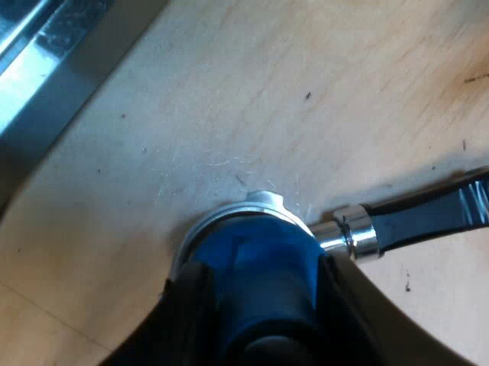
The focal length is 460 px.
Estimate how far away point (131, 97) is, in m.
0.210
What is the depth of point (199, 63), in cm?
21.8
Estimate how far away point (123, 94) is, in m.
0.210
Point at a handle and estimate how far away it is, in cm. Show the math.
Location: (452, 207)
Edge pixels: (427, 189), (442, 235)
Size in pixels = √((442 − 427)² + (235 − 189)²) = 48 px
True size ≈ 2.2 cm
Distance from the camera = focal length × true size ÷ size in pixels = 460 × 2.2 ÷ 48 = 21.1 cm
